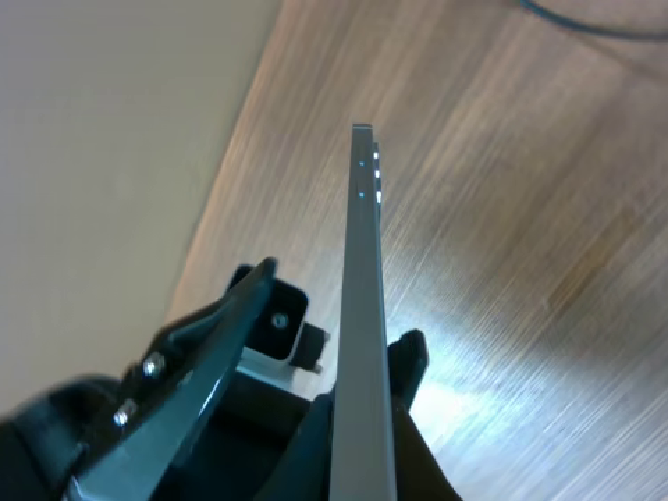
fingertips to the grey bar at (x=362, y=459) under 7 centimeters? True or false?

True.

